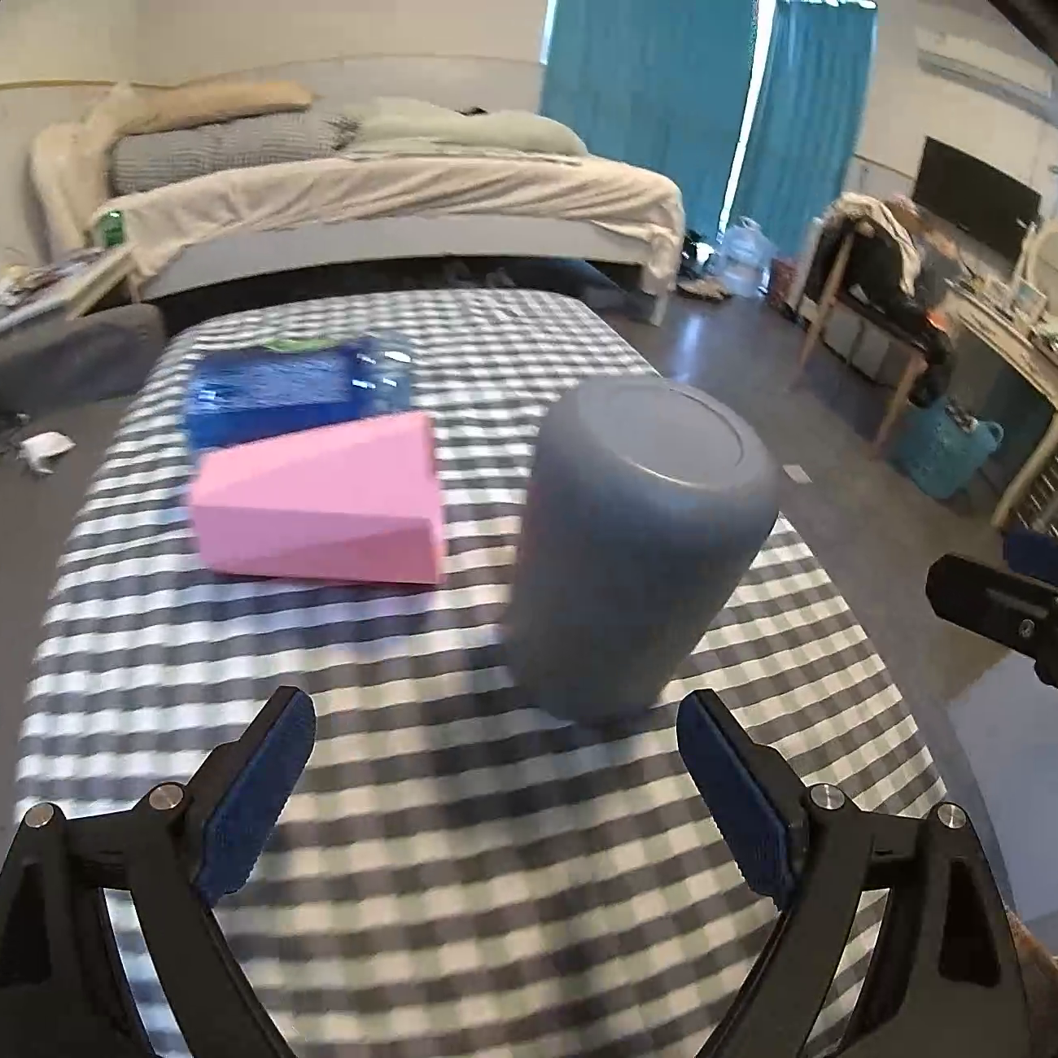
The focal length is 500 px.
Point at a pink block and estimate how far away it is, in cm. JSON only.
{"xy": [343, 501], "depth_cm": 16.3}
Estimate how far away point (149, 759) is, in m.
0.140
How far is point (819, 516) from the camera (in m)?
1.079
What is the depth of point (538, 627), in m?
0.148
